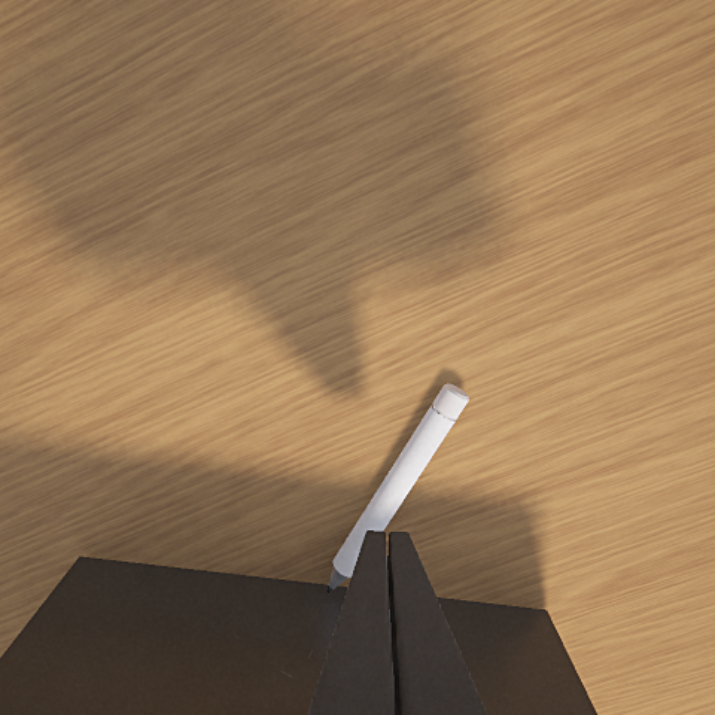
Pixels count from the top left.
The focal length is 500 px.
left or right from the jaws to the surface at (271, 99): left
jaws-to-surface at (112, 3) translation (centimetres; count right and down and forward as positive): [-8.6, -15.4, 5.9]
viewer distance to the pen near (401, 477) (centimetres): 18.9
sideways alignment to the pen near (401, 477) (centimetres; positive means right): 0.7
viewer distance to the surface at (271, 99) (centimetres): 16.1
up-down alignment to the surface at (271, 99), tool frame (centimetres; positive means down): -12.7
